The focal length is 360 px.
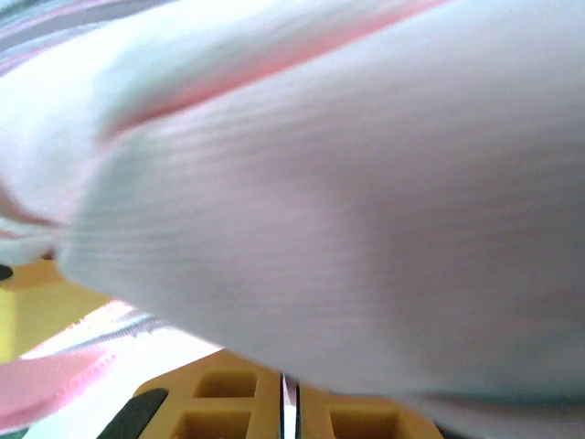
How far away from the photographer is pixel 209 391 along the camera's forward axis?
0.225 ft

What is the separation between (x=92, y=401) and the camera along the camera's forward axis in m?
0.25

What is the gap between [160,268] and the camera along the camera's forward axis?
63 mm

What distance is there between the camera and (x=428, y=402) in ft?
0.19

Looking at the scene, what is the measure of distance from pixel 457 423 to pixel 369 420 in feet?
0.04

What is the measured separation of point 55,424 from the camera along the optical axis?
251 millimetres

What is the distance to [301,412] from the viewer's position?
0.06m

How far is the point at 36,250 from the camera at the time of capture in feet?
0.28

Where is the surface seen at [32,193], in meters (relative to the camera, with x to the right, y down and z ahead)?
(-0.064, -0.006, 0.089)

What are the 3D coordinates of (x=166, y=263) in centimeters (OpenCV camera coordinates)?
(-2.1, 0.8, 6.2)

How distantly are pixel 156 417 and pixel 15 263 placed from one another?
0.05 metres

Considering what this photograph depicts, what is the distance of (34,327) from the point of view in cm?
10.1

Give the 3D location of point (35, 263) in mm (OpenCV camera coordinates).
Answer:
(-61, 11, 85)

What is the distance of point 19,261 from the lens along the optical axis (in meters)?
0.08
